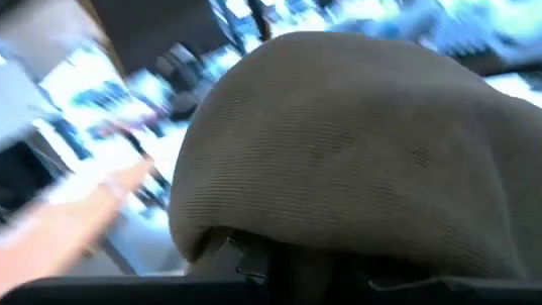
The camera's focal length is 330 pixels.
**Question:** What's the camera depth reading for point x=226, y=259? (Unit: centimetres) Roughly is fine.
**Answer:** 7 cm

**Question:** camera to the cloth located at x=360, y=148 distance pls
(Unit: centimetres) Roughly is fine.
**Answer:** 8 cm

**Question:** Give me the range from the camera to point x=426, y=89. (Unit: centimetres) Roughly is fine.
**Answer:** 8 cm

**Question:** Along the viewing direction, how far away is point x=280, y=122? (Unit: centimetres) Roughly is fine.
**Answer:** 8 cm

**Question:** What is the distance between the camera and point x=305, y=260? (Unit: centimetres) Roughly is fine.
**Answer:** 8 cm

**Question:** distance camera point x=282, y=224
(Unit: centimetres) Roughly is fine.
**Answer:** 8 cm

**Question:** Give me the range from the camera to point x=224, y=169. (Unit: centimetres) Roughly is fine.
**Answer:** 9 cm

